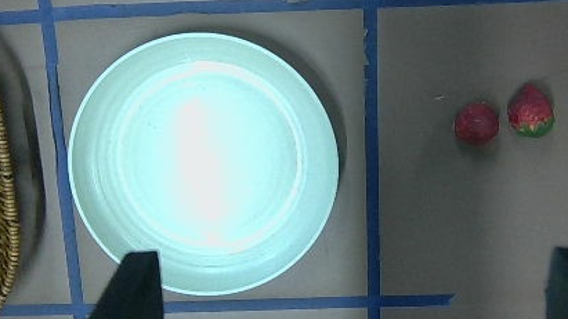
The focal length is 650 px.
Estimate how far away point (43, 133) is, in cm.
49.3
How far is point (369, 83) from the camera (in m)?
0.481
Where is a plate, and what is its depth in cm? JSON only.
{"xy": [205, 155], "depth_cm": 48.7}
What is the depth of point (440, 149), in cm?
49.0
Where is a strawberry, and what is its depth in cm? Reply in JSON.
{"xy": [531, 111], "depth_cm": 45.6}
